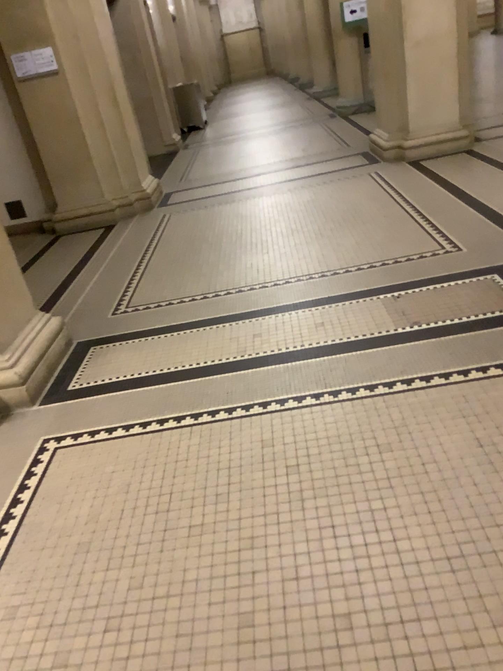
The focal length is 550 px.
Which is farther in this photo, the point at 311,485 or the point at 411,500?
the point at 311,485

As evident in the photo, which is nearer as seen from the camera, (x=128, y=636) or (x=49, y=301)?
(x=128, y=636)

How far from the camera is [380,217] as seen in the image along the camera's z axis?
4.50 m

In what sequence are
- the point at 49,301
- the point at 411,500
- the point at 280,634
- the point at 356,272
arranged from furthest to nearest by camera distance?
the point at 49,301 > the point at 356,272 > the point at 411,500 > the point at 280,634

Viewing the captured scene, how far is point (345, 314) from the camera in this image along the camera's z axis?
122 inches

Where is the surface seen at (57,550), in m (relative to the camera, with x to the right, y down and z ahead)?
(-0.66, 0.76, 1.90)

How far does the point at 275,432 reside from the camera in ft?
7.42

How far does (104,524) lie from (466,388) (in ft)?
4.95

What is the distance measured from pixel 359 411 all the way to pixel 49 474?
1.31 meters

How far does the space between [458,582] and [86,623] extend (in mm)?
1072

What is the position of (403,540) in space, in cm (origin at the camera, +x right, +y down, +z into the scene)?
(46, 64, 167)

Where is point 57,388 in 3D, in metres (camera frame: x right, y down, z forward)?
(-1.03, 0.32, 2.96)

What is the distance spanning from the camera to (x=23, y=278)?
447 centimetres

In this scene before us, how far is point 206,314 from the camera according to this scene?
3.47 meters

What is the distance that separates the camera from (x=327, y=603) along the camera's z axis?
60.5 inches

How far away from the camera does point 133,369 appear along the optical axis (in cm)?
299

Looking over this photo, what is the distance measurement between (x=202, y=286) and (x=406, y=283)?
143 cm

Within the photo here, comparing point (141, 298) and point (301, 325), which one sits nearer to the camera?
point (301, 325)

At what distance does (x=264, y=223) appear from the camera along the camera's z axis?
4977 millimetres

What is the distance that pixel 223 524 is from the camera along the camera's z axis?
6.12 ft

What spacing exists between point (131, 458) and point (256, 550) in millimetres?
773

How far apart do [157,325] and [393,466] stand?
1.92 m

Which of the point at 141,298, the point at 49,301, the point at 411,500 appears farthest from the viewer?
the point at 49,301
